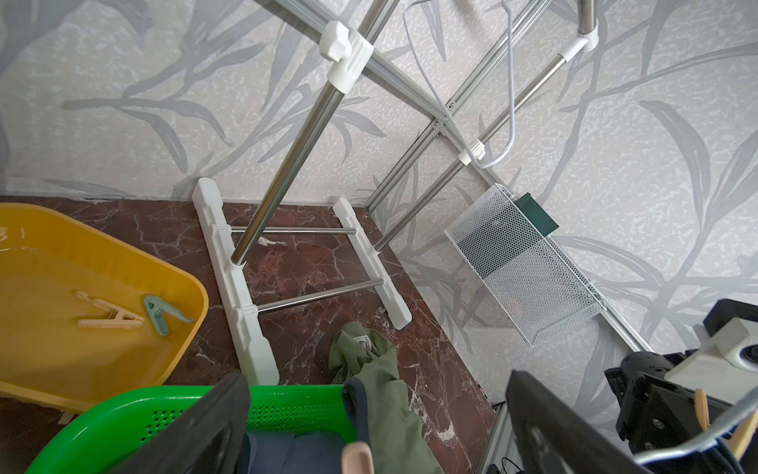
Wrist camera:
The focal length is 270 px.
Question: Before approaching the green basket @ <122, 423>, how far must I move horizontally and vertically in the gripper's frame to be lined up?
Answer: Left: 231 millimetres; down: 162 millimetres

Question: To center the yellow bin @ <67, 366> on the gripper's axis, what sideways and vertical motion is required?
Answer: Left: 338 millimetres; down: 161 millimetres

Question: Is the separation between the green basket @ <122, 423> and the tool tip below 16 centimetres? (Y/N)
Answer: N

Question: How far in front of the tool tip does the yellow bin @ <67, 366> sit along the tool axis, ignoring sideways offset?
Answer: 136 millimetres

